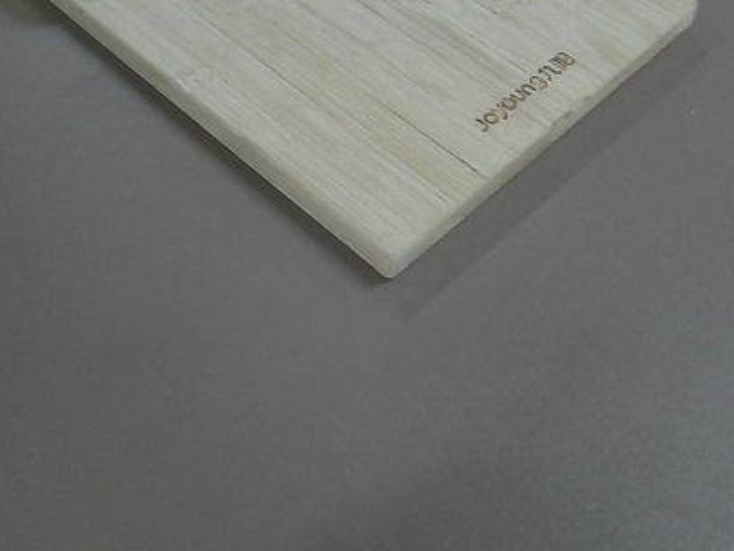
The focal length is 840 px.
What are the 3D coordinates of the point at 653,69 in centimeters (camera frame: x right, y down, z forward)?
(15.1, -10.8, 44.9)

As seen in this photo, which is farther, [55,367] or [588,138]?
[588,138]

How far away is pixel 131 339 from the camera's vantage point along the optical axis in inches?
13.92

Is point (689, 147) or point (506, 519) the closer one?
point (506, 519)

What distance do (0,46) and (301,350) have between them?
25.0 centimetres

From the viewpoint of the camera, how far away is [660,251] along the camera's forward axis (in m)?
0.39

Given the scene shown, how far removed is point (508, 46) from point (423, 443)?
0.706 ft

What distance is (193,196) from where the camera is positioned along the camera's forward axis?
0.40 m

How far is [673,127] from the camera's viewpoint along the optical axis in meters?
0.43

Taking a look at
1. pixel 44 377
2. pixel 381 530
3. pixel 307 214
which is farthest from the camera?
pixel 307 214

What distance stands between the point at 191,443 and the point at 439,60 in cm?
22.6

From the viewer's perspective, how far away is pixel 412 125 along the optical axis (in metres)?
0.40

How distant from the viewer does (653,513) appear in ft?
1.04

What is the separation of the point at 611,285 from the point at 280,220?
15.3 cm

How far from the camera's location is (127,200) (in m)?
0.40

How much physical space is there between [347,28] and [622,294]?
195 mm

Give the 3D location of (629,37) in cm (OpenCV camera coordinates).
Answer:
(13.5, -12.3, 43.8)

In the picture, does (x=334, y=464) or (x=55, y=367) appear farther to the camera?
(x=55, y=367)

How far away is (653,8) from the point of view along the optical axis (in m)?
0.45

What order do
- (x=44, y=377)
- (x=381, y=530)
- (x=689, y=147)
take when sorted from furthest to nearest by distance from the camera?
(x=689, y=147) → (x=44, y=377) → (x=381, y=530)

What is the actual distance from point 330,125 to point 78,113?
13.2 centimetres

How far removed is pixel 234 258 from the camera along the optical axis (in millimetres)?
378

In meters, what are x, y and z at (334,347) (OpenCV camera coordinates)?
(-0.014, 0.030, 0.354)
